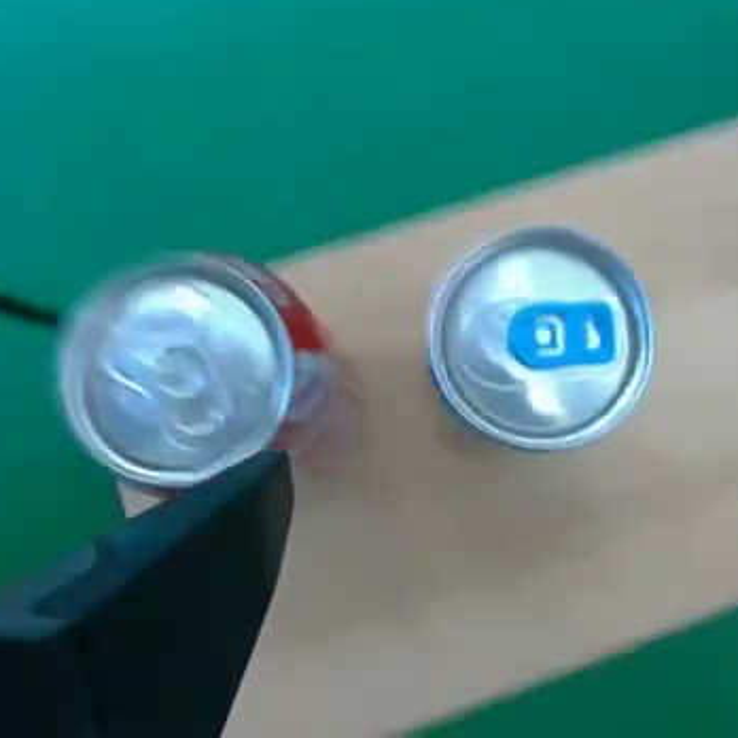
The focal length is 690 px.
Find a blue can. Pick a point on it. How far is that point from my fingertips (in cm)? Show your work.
Where the fingertips would meet: at (534, 482), depth ~ 11.0 cm
Blue can: at (541, 340), depth ~ 15.7 cm
Ahead = object depth - fingertip depth = 15.7 - 11.0 = 4.7 cm
Right of the fingertips ~ 0.6 cm
Down from the fingertips ~ -2.4 cm
Distance = sqrt(ahead**2 + right**2 + down**2) = sqrt(4.7**2 + 0.6**2 + (-2.4)**2) = 5.3 cm
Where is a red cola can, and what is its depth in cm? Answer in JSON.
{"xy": [179, 378], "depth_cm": 16.2}
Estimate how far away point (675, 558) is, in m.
0.29
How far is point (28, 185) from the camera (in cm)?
34.2
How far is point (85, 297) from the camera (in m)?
0.33
